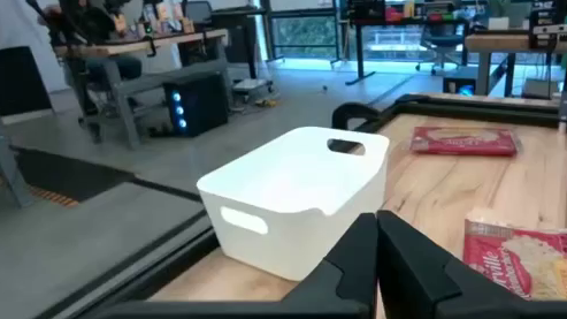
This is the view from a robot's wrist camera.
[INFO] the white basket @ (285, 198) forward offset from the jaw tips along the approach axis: 14 inches
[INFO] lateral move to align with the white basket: 3 inches left
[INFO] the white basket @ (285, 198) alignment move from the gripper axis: 3 inches left and 6 inches down
